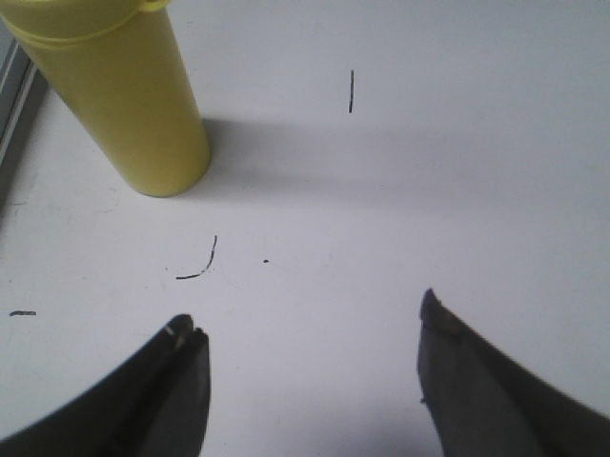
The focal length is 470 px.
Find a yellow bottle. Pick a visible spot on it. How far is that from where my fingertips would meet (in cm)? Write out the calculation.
Where the fingertips would meet: pixel (314, 346), depth ≈ 11.7 cm
Yellow bottle: pixel (107, 52), depth ≈ 19.3 cm
Forward = object depth − fingertip depth = 19.3 − 11.7 = 7.6 cm
Right of the fingertips ≈ -8.3 cm
Down from the fingertips ≈ -9.9 cm
Straight-line distance = √(forward² + right² + down²) = √(7.6² + (-8.3)² + (-9.9)²) = 15.0 cm
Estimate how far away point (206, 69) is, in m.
0.36
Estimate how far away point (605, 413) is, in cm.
26.9
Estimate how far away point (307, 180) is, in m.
0.32
